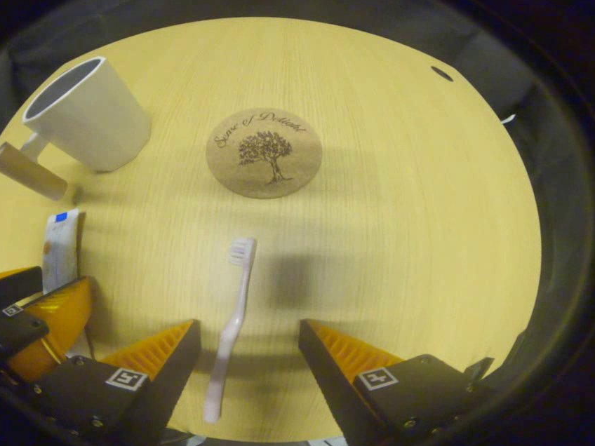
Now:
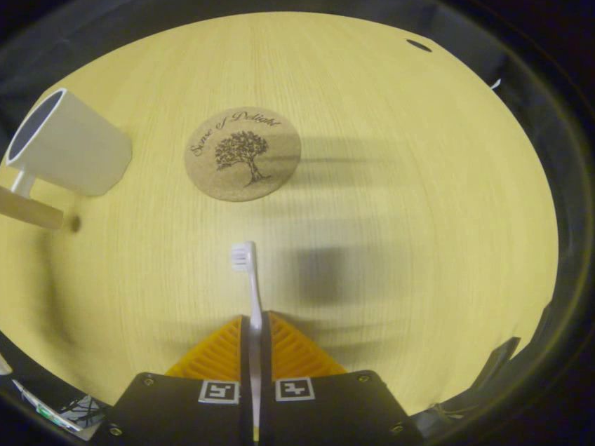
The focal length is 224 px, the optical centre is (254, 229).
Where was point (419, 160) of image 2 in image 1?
[426, 184]
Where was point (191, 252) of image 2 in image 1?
[199, 242]
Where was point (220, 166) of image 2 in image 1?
[243, 161]
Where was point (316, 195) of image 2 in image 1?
[329, 203]
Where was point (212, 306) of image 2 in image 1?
[212, 298]
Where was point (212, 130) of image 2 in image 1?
[238, 125]
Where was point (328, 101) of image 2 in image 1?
[352, 116]
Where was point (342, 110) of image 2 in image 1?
[363, 127]
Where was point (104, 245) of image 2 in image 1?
[106, 223]
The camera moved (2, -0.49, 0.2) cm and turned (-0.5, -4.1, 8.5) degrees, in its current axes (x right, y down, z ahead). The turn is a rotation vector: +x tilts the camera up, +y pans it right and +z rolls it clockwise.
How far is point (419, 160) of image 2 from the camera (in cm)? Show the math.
In image 1: (426, 184)
Lens distortion: too large to triangulate
Estimated depth ~ 14.8 cm
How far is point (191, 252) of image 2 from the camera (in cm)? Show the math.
In image 1: (199, 242)
Lens distortion: small
Corrected for the turn = (199, 242) rotated by (0.5, 4.1, -8.5) degrees = (218, 247)
Disparity in x = 218 - 191 = 27 px
Pixels from centre = 218 - 254 = -36 px
Depth = (focal length * move right - pixels from centre * move ahead) / disparity = (224 * 2 - (-36) * 0.2) / 27 = (448 - (-7.2)) / 27 = 455.2 / 27 = 16.9 cm
